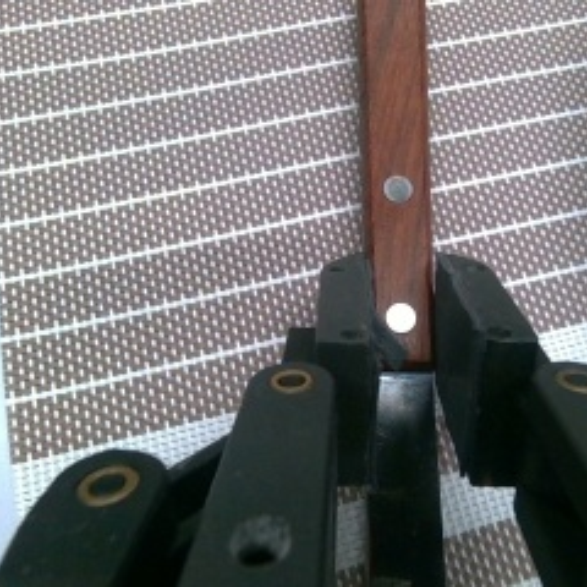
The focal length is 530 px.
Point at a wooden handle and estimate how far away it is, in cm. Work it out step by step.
Position in the image: (395, 118)
Edges: (363, 185), (429, 183)
Size in the image = sqrt((429 - 363)^2 + (185 - 183)^2) = 66 px
True size: about 1.2 cm
Depth = focal length * true size / size in the image = 530 * 1.2 / 66 = 9.6 cm
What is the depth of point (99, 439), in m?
0.103
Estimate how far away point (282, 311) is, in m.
0.112
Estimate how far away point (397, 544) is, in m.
0.084
